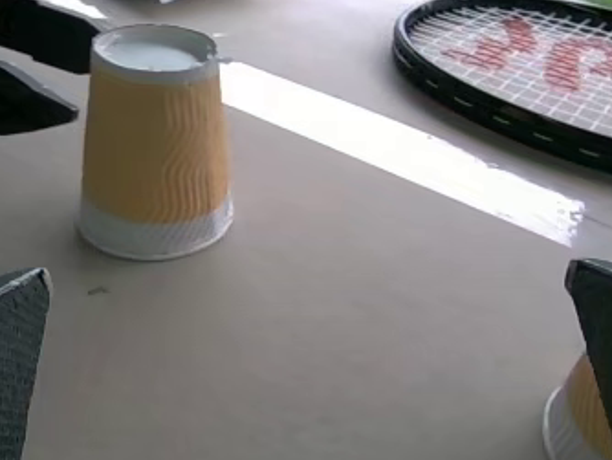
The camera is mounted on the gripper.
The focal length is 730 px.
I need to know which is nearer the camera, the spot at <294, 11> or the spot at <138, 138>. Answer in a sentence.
Between the spot at <294, 11> and the spot at <138, 138>, the one closer to the camera is the spot at <138, 138>.

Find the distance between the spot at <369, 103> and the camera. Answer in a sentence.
The image puts the spot at <369, 103> at a depth of 43.9cm.

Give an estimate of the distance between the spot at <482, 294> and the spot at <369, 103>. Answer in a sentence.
The Euclidean distance from the spot at <482, 294> to the spot at <369, 103> measures 17.1cm.

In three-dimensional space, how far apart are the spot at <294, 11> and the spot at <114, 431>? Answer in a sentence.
The straight-line distance between the spot at <294, 11> and the spot at <114, 431> is 40.6cm.

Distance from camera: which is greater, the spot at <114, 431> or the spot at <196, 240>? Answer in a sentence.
Between the spot at <114, 431> and the spot at <196, 240>, the one lying at greater depth is the spot at <196, 240>.

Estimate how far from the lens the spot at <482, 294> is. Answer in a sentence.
The distance from the camera to the spot at <482, 294> is 30.7cm.

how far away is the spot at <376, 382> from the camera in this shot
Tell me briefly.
The spot at <376, 382> is at a depth of 26.3cm.

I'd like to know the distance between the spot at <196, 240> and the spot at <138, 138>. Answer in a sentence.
The distance of the spot at <196, 240> from the spot at <138, 138> is about 5.4cm.

